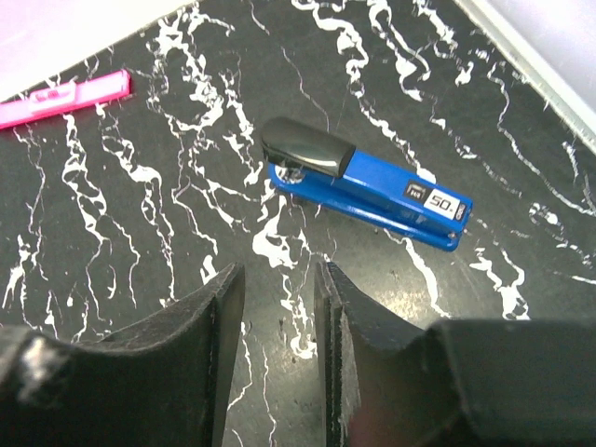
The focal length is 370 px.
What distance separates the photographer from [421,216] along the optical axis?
0.756 feet

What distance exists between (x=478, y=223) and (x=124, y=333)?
0.795 feet

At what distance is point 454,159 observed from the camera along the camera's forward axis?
27.3cm

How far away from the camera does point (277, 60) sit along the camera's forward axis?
33.8cm

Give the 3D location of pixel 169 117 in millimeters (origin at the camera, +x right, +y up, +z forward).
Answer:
(-120, 102, 340)

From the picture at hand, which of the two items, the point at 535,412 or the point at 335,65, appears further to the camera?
the point at 335,65

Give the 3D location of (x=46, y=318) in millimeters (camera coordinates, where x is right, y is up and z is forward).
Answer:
(-206, -75, 295)

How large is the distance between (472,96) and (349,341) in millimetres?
284

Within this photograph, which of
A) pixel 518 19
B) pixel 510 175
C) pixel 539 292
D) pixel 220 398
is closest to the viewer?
pixel 220 398

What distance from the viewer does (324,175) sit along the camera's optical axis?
238 millimetres

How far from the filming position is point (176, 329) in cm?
7.6

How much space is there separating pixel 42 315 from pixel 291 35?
329mm

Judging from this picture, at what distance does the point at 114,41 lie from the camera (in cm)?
39.2

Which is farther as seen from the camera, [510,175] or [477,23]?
[477,23]

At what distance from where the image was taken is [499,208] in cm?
25.5

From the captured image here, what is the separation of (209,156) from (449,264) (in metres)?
0.211

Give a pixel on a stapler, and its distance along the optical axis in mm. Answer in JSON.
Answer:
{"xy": [372, 191], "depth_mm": 233}

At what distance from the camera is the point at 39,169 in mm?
351
